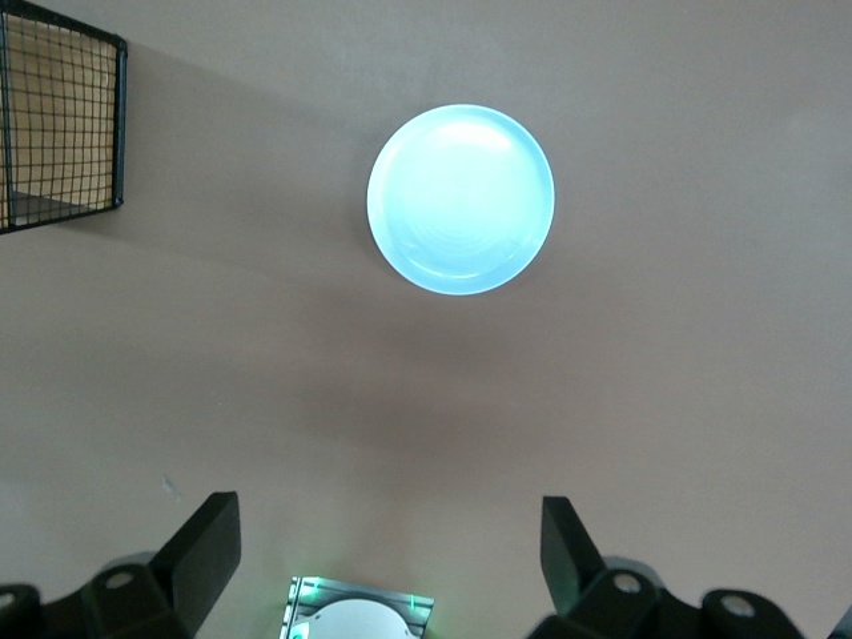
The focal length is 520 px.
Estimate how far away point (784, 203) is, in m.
0.531
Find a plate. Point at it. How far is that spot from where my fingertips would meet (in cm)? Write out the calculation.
Where the fingertips would meet: pixel (395, 509), depth ~ 16.4 cm
Plate: pixel (459, 192), depth ~ 52.1 cm
Forward = object depth - fingertip depth = 52.1 - 16.4 = 35.7 cm
Right of the fingertips ~ 4.2 cm
Down from the fingertips ~ -19.0 cm
Total distance = sqrt(forward**2 + right**2 + down**2) = sqrt(35.7**2 + 4.2**2 + (-19.0)**2) = 40.7 cm
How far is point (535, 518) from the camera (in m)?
0.662
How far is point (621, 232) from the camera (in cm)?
54.0
